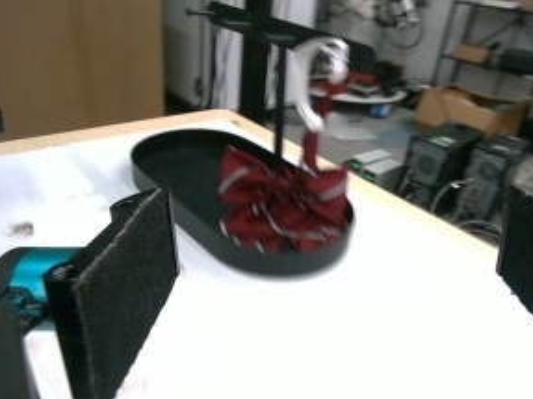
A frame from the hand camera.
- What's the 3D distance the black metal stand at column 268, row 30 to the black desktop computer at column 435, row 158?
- 1.314 m
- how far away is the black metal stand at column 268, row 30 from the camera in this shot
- 0.400 m
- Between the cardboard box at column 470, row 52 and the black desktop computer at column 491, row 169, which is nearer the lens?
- the black desktop computer
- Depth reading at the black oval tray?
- 0.528 m
